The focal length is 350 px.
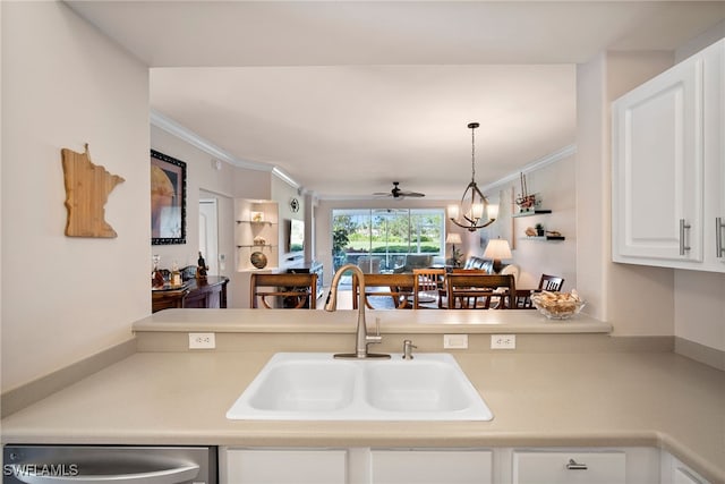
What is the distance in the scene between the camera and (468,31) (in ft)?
4.79

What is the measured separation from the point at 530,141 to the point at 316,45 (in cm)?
331

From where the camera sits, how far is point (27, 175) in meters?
1.09

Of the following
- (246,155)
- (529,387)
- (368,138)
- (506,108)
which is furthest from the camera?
(246,155)

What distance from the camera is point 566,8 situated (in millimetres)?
1336

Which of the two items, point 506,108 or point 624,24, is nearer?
point 624,24

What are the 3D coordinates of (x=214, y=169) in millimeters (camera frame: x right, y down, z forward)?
(-1897, -930, 4461)

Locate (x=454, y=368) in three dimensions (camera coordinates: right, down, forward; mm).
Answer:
(371, 510, 1398)

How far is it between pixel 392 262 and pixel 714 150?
842 cm

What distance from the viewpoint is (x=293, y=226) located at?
6.63m

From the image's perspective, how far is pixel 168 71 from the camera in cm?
240

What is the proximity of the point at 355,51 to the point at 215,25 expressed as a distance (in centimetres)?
60

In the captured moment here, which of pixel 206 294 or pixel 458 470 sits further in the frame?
pixel 206 294

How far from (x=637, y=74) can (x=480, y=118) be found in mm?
1737

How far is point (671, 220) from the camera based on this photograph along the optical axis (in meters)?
1.27

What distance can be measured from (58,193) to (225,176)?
379cm

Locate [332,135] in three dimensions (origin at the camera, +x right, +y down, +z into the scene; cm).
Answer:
(-33, -117, 383)

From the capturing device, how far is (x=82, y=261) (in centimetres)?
132

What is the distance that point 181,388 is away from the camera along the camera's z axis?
1216mm

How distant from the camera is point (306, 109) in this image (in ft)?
10.1

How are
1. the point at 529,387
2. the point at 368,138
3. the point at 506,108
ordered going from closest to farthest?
1. the point at 529,387
2. the point at 506,108
3. the point at 368,138

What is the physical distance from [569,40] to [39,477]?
95.1 inches

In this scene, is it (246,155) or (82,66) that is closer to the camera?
(82,66)
